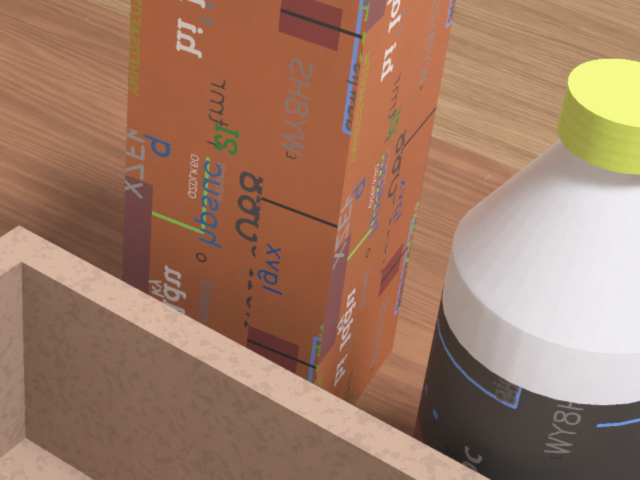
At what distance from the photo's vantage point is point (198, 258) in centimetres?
43.7

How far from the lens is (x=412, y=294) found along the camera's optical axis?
550mm

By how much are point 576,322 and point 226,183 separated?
0.376 feet

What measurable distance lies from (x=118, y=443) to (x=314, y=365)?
6.3 centimetres

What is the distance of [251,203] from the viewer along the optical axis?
0.416m

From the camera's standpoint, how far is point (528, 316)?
1.163 ft

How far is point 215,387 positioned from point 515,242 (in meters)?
0.096

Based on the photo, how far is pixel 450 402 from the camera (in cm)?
38.6

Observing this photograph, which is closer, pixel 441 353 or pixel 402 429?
pixel 441 353

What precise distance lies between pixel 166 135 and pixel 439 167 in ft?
0.728

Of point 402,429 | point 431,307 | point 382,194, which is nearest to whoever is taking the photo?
point 382,194

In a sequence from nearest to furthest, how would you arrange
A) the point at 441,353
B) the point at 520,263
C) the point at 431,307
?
the point at 520,263
the point at 441,353
the point at 431,307

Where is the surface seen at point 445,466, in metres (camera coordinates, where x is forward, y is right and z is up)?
(0.378, 0.032, -0.058)

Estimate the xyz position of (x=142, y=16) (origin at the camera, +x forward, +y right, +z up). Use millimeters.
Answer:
(398, -48, 60)

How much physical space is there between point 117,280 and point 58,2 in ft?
0.999

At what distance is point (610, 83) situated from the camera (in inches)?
13.74

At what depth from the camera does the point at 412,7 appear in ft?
1.310

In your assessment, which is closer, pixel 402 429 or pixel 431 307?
pixel 402 429

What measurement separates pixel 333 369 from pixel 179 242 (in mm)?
64

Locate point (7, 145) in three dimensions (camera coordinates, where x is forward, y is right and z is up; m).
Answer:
(0.598, -0.127, 0.038)

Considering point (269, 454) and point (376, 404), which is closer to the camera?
point (269, 454)

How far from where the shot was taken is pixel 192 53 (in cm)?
39.7

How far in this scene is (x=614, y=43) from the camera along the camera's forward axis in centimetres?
232.4
